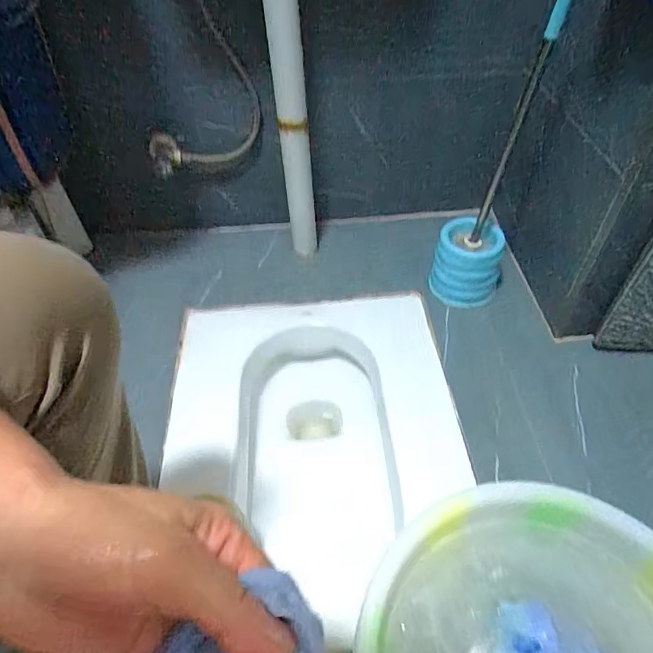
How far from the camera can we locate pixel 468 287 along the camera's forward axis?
85.7cm

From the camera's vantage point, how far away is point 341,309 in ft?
2.996

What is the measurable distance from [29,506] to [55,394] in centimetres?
15.8

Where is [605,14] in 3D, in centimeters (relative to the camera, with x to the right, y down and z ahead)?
(32.0, -35.6, 54.9)

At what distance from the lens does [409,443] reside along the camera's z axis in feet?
3.256

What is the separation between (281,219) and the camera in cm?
105.3

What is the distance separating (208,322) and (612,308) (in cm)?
69.2

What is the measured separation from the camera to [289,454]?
1.035 meters

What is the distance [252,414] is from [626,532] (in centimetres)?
71.2

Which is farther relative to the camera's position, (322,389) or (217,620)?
(322,389)

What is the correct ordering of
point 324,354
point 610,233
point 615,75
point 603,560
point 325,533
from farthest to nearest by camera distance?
point 325,533 > point 324,354 > point 610,233 > point 615,75 > point 603,560

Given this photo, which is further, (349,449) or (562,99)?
(349,449)

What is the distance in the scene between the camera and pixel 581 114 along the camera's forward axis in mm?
645

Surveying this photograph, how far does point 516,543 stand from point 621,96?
0.567 meters

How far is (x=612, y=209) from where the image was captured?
2.277ft

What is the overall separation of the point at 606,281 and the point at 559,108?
0.275 meters

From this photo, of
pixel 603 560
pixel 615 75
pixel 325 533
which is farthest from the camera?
pixel 325 533

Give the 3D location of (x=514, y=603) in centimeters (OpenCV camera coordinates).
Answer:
(19.7, 29.1, 48.9)

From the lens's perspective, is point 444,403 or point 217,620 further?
point 444,403

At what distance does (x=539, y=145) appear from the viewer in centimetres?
69.9

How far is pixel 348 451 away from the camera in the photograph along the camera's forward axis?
1.007 metres

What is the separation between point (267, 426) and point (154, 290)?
386 mm

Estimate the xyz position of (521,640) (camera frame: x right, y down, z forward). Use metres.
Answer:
(0.196, 0.316, 0.468)
